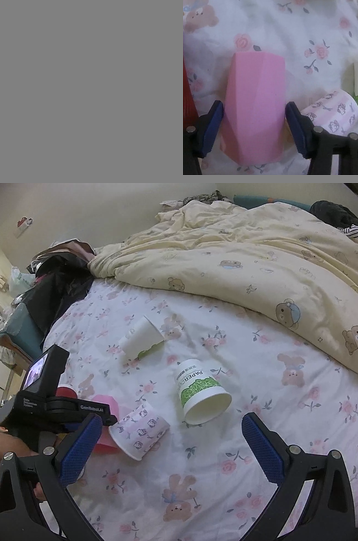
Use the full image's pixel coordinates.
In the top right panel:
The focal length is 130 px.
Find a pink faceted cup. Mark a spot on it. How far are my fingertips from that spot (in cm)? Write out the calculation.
Where the fingertips would meet: at (253, 104), depth ≈ 13.1 cm
Pink faceted cup: at (255, 106), depth ≈ 9.7 cm
Forward = object depth − fingertip depth = 9.7 − 13.1 = -3.4 cm
Right of the fingertips ≈ 0.2 cm
Down from the fingertips ≈ -0.7 cm
Distance = √(forward² + right² + down²) = √((-3.4)² + 0.2² + (-0.7)²) = 3.5 cm
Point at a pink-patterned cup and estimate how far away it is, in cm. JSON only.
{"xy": [333, 115], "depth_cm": 10.0}
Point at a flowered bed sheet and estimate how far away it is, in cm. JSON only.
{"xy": [257, 5], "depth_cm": 14.3}
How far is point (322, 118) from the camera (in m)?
0.101
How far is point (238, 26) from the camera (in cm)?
14.2
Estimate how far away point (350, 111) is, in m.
0.099
